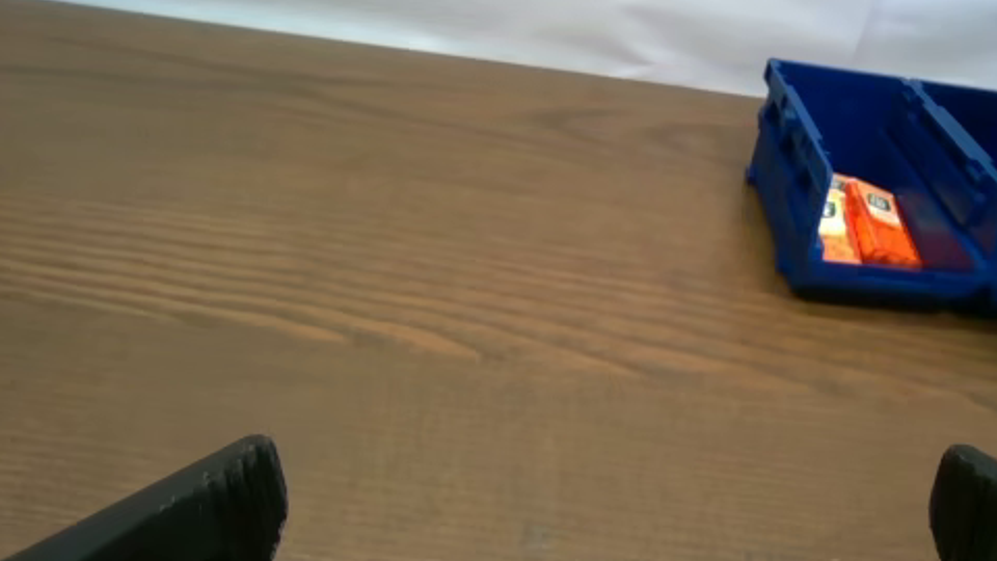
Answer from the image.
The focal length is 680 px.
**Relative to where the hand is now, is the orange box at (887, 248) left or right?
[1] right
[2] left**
[1] right

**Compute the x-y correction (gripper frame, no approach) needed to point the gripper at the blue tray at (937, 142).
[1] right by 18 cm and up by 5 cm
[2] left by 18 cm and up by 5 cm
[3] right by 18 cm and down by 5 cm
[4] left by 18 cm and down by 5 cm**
[3] right by 18 cm and down by 5 cm

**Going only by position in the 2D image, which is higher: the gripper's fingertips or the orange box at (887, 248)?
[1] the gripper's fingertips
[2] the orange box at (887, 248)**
[2] the orange box at (887, 248)

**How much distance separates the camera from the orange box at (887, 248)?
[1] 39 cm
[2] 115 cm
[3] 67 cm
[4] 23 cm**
[1] 39 cm

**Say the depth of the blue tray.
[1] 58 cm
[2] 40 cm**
[2] 40 cm

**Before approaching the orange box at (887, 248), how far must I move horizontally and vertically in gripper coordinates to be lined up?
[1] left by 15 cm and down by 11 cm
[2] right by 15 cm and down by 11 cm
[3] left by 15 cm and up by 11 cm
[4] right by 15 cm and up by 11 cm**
[2] right by 15 cm and down by 11 cm

